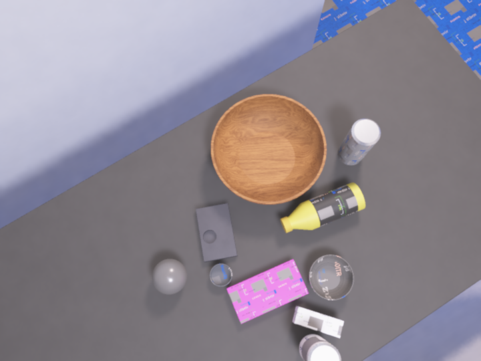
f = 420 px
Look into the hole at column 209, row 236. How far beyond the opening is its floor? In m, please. 0.008
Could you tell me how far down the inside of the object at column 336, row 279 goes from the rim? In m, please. 0.032
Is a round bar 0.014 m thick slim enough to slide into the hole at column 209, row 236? Yep.
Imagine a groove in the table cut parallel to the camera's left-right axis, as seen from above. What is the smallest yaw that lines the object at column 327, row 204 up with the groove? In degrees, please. 22
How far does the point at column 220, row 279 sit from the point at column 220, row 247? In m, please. 0.063
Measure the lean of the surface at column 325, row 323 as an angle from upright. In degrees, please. 90
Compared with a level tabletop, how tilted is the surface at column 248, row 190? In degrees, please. 41
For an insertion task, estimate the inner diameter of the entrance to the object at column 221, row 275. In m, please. 0.041
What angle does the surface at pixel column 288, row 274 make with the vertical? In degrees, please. 90
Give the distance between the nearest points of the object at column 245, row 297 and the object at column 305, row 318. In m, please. 0.013
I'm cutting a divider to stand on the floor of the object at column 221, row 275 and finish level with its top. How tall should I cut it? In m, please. 0.016
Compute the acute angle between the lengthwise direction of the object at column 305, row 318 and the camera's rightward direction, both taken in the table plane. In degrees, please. 17
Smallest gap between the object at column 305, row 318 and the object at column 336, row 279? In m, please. 0.029
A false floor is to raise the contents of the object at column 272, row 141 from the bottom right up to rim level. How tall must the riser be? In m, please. 0.067
